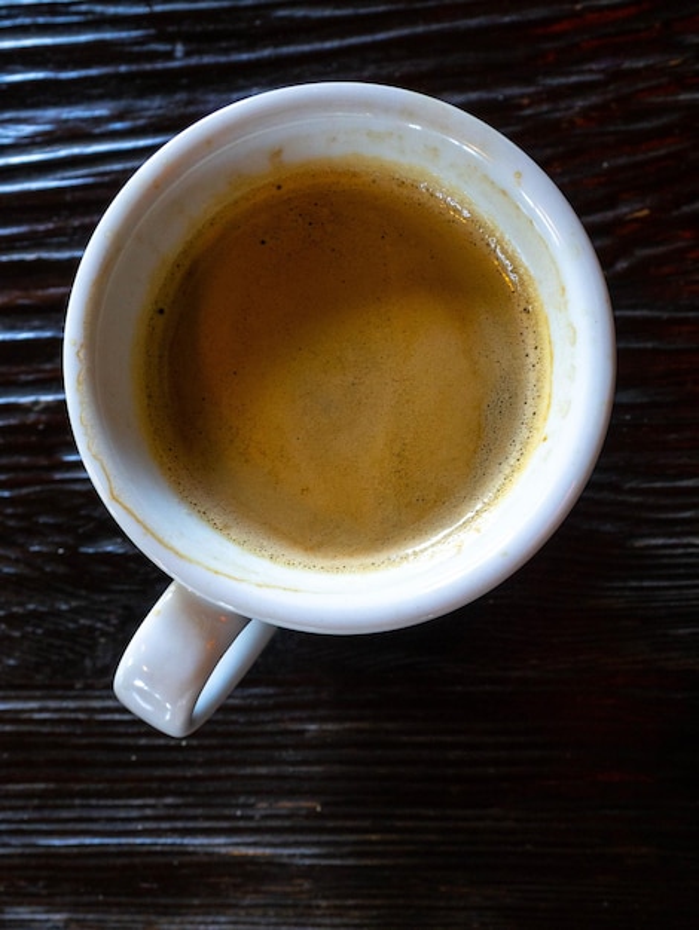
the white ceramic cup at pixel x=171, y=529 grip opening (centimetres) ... 8.2
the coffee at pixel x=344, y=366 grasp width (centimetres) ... 6.5
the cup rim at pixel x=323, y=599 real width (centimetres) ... 8.2
